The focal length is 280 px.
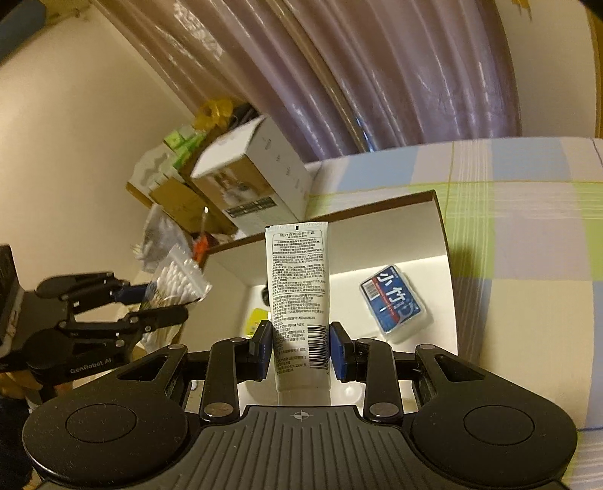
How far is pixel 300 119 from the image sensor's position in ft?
4.667

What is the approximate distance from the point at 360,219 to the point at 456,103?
1228 mm

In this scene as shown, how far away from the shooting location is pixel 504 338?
9.41 inches

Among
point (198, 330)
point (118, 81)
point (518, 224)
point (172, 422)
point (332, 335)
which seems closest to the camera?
point (172, 422)

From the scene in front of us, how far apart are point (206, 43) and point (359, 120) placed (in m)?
0.956

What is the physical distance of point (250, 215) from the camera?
0.515 m

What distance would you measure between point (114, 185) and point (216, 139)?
2.365 feet

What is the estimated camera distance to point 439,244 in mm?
318

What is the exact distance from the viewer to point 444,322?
0.949ft

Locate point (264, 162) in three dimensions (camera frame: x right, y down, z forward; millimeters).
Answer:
(-59, -159, 436)

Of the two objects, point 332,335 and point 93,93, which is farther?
point 93,93

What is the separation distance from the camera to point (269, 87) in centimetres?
133.3

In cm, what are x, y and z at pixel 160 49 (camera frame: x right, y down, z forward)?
(-87.5, -132.0, 122.6)

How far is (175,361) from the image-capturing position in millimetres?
80

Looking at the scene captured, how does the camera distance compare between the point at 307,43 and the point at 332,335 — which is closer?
the point at 332,335

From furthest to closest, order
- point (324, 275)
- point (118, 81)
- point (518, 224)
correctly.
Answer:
1. point (118, 81)
2. point (518, 224)
3. point (324, 275)

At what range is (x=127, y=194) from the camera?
4.703 feet

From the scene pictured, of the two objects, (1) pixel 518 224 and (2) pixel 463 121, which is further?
(2) pixel 463 121

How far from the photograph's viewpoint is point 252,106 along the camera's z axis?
1413 millimetres

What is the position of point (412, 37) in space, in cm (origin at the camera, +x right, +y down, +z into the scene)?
(48.8, -96.5, 86.3)

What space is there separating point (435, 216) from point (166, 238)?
1.113m

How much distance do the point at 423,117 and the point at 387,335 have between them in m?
1.346

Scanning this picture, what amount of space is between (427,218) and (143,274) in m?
1.645
